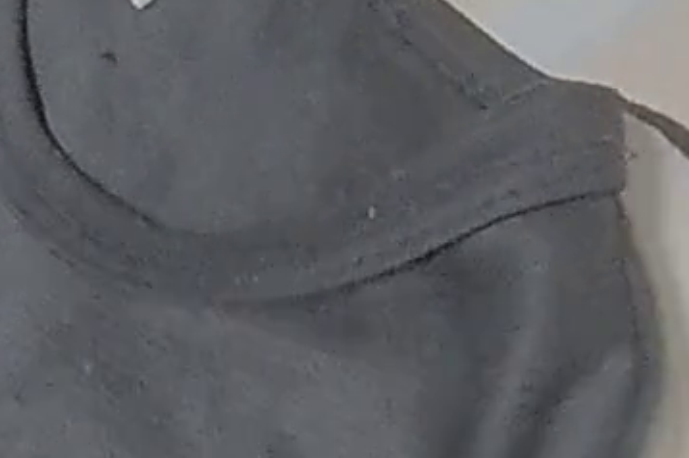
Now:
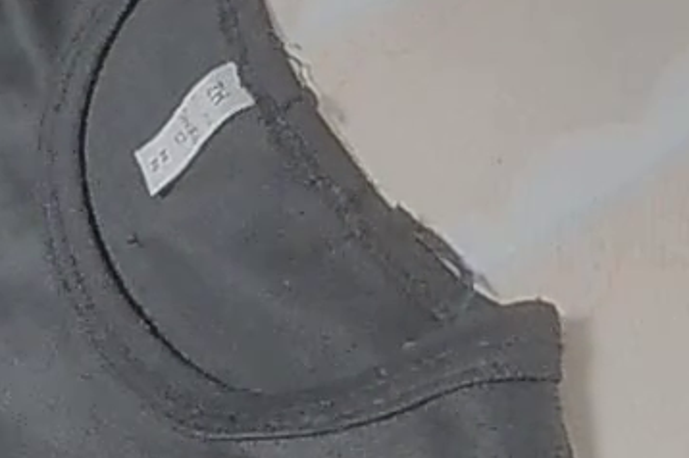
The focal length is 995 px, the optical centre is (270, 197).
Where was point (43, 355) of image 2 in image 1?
[18, 195]
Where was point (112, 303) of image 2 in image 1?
[105, 125]
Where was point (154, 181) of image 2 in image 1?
out of view
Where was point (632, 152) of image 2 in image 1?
out of view
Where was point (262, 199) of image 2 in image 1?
out of view
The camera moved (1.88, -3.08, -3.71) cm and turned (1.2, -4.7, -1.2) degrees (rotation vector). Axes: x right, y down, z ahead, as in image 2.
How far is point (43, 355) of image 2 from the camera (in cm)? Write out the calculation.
In image 1: (18, 195)
Lens distortion: small
Corrected for the turn = (18, 195) rotated by (-1.2, 4.7, 1.2) degrees = (103, 211)
Parallax in y = 211 - 355 = -144 px
Pixels from centre = 211 - 197 = 14 px
Depth = (focal length · move down - pixels from centre · move ahead) / parallax = (995 · (-3.08) - 14 · (-3.71)) / (-144) = (-3064.6 - (-51.94)) / (-144) = -3012.66 / (-144) = 20.9 cm
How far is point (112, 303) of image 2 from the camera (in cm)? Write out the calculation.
In image 1: (105, 125)
Lens distortion: small
Corrected for the turn = (105, 125) rotated by (-1.2, 4.7, 1.2) degrees = (189, 144)
Parallax in y = 144 - 303 = -159 px
Pixels from centre = 144 - 197 = -53 px
Depth = (focal length · move down - pixels from centre · move ahead) / parallax = (995 · (-3.08) - (-53) · (-3.71)) / (-159) = (-3064.6 - 196.63) / (-159) = -3261.23 / (-159) = 20.5 cm
